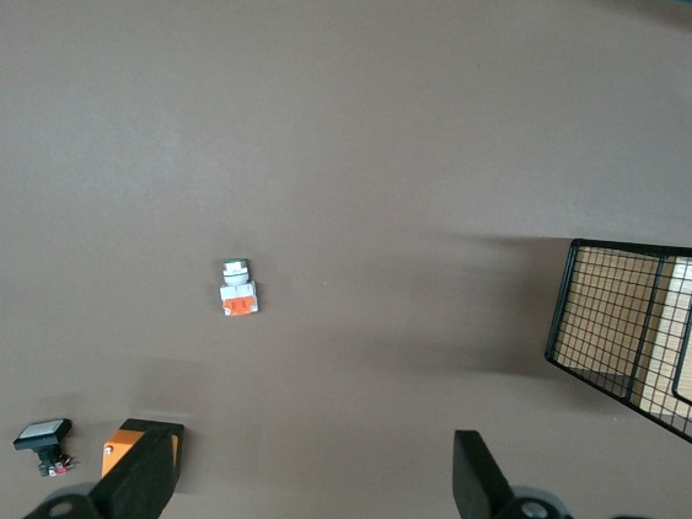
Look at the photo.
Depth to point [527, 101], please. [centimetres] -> 57.3 cm.
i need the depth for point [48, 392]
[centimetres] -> 55.6 cm.
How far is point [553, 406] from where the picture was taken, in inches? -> 24.1 in.
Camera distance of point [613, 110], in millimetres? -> 583 mm.
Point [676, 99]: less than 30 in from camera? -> Yes.
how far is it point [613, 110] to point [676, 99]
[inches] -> 3.2 in.
